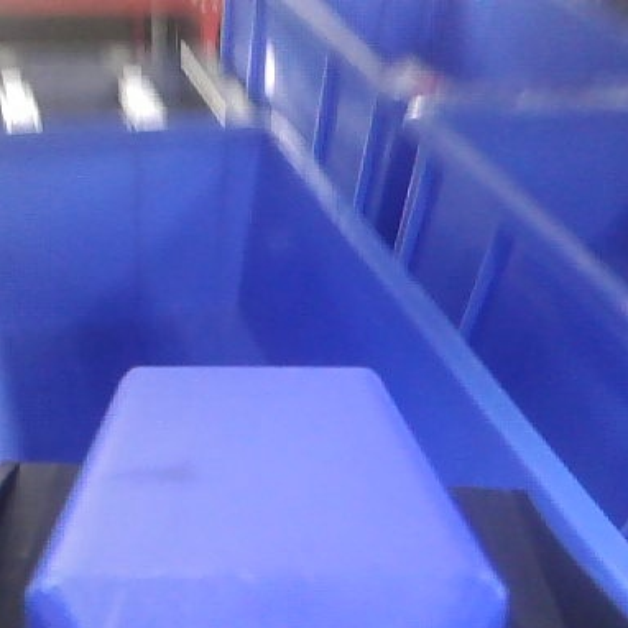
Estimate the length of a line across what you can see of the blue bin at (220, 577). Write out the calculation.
True span ≈ 4.1 cm
Edge pixels: (35, 577), (494, 577)
Span in pixels = 494 - 35 = 459 px
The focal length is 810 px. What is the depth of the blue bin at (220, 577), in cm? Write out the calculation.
Distance = focal length * true span / span in pixels = 810 * 4.1 / 459 = 7.2 cm
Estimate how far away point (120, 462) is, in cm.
9.4
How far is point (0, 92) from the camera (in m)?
0.975
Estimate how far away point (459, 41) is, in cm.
109.9
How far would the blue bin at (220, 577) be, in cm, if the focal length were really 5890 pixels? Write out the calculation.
Distance = focal length * true span / span in pixels = 5890 * 4.1 / 459 = 52.6 cm
